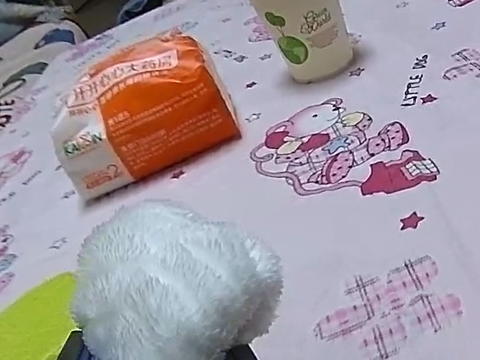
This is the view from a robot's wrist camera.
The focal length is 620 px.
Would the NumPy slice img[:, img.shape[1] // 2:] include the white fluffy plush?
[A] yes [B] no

[B] no

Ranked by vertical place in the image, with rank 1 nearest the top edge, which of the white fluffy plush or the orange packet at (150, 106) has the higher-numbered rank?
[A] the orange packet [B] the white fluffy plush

[B] the white fluffy plush

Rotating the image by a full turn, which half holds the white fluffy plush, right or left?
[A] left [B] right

[A] left

